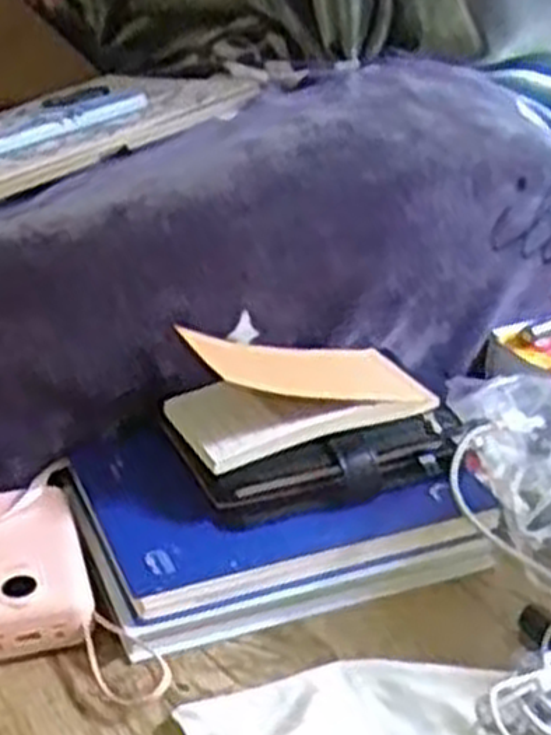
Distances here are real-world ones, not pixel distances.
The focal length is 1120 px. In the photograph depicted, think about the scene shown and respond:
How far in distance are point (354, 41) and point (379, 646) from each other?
51.8 cm

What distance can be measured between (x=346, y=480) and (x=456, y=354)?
188 millimetres

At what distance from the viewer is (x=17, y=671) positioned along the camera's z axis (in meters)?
0.544

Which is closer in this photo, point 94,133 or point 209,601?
point 209,601

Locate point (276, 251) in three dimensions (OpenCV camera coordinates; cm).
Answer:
(0.0, -6.8, 66.5)

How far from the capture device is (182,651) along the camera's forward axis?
55.7cm

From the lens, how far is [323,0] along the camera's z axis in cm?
94.8

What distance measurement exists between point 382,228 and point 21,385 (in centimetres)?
23.5

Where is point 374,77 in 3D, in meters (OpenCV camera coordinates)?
(0.064, -0.189, 0.756)

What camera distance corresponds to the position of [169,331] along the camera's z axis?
646 mm

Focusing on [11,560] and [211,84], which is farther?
[211,84]

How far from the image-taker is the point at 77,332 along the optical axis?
622 millimetres

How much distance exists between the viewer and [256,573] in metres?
0.564

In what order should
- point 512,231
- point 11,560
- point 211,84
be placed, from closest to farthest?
point 11,560 < point 512,231 < point 211,84

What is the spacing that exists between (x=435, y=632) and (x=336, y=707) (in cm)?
8.5

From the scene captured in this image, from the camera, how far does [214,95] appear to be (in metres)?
0.853

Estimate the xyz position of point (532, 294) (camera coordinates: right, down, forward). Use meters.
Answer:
(0.176, -0.049, 0.780)

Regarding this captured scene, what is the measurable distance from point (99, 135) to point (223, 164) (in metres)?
0.172

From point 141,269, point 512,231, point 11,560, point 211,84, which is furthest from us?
point 211,84

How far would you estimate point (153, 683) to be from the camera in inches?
20.68

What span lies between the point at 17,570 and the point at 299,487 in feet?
0.507

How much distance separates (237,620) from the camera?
56.8 cm
